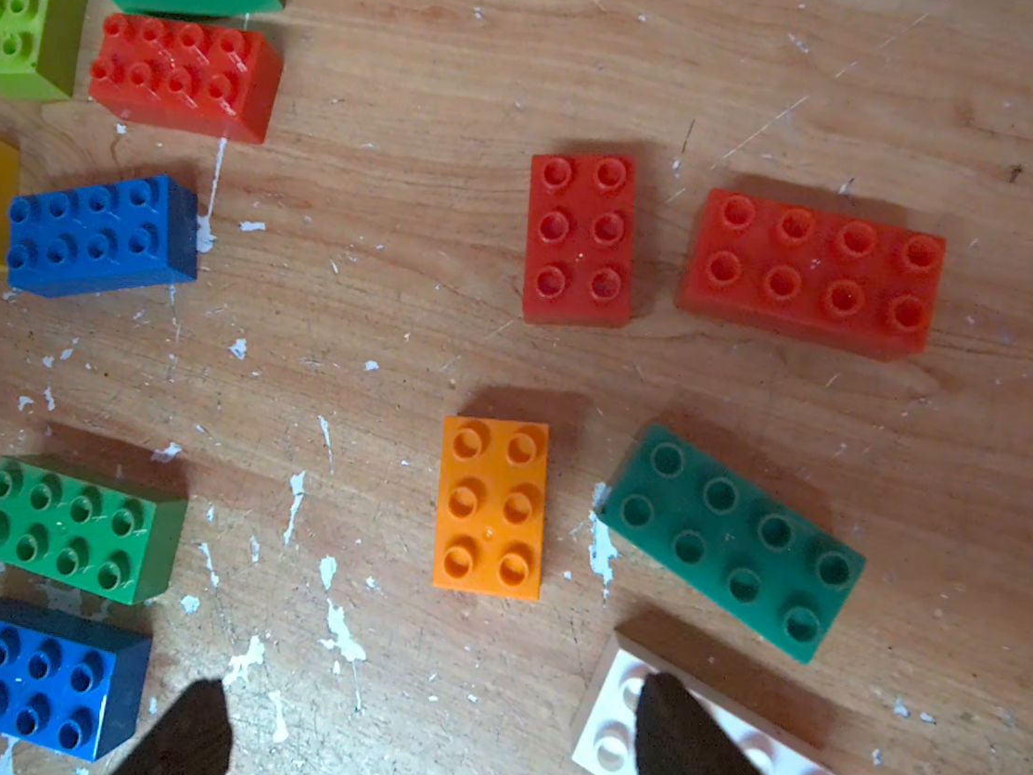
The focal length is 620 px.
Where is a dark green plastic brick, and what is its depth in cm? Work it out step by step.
Location: (729, 541)
Endpoints: (698, 590), (764, 492)
Apparent size = sqrt((764 - 698)^2 + (590 - 492)^2) = 118 px
Real size: about 3.1 cm
Distance = focal length * real size / apparent size = 620 * 3.1 / 118 = 16.3 cm
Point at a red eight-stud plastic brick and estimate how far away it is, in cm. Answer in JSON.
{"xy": [812, 271], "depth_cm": 17.9}
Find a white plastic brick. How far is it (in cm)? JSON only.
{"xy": [611, 734], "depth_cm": 16.8}
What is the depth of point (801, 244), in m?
0.176
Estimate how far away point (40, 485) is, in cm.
21.0
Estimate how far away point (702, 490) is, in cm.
17.4
